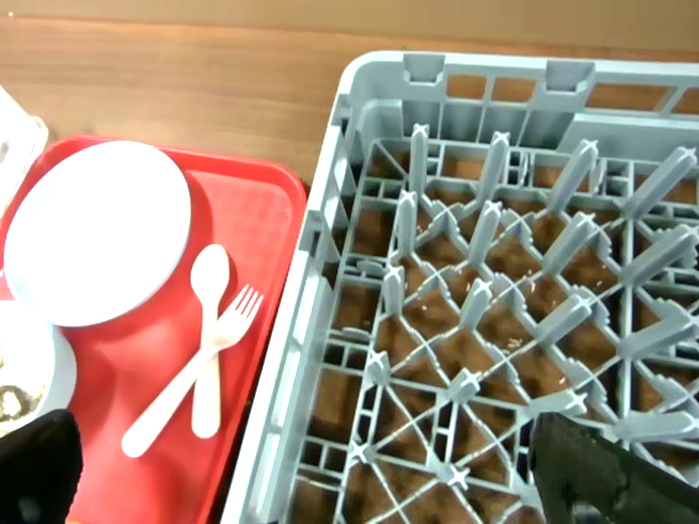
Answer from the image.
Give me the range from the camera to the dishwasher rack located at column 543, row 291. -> Around 358 mm.
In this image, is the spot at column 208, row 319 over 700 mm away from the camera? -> No.
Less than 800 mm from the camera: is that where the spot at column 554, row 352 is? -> Yes.
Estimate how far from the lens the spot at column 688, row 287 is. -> Around 342 mm.
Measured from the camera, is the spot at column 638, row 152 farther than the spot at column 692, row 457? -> Yes.
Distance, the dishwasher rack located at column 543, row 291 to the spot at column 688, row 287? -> Around 90 mm.
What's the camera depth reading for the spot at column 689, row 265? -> Around 346 mm.
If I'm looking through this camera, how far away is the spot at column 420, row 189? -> Around 383 mm.
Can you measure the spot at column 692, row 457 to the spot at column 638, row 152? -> Around 214 mm.
